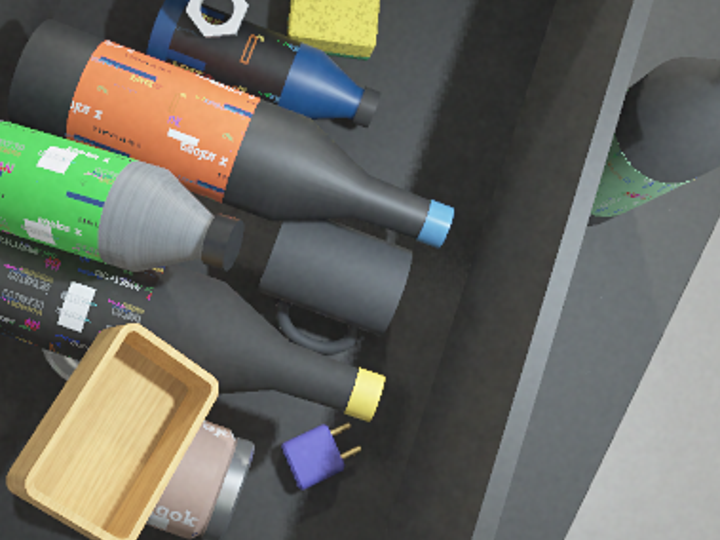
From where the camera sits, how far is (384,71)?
0.781 metres

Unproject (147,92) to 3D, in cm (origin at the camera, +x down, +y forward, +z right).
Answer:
(-11.5, 61.5, -13.7)

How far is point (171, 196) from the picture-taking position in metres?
0.527

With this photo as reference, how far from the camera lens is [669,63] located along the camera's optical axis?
61.0 centimetres

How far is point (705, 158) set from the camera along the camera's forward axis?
1.969 ft

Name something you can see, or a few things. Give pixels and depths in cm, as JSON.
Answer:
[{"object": "nut", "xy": [202, 21], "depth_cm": 68.1}, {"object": "bottle", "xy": [261, 65], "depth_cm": 70.8}]

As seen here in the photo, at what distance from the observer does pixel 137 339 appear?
0.537m

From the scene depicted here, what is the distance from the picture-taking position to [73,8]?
748 mm

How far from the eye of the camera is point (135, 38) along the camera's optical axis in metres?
0.753

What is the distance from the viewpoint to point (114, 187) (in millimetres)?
520

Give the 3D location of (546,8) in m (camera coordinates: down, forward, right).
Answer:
(-0.223, 0.812, 0.159)
